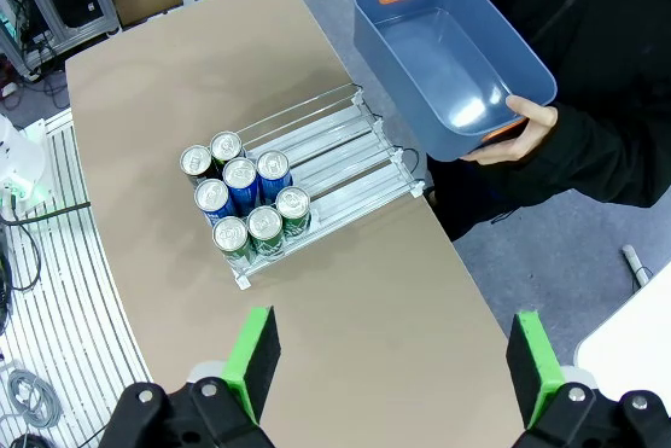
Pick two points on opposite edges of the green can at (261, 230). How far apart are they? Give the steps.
Physical size ≈ 5.0 cm
Opposite edges: (248, 232), (282, 229)
Apparent size = √((282 - 248)² + (232 - 229)²) = 34 px
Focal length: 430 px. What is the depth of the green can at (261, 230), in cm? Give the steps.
Distance = focal length · physical size / apparent size = 430 · 5.0 / 34 = 63.2 cm
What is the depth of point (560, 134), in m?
0.55
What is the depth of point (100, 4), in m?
1.53
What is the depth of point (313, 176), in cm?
80.2
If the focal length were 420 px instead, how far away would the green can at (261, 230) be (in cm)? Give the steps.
Distance = focal length · physical size / apparent size = 420 · 5.0 / 34 = 61.8 cm
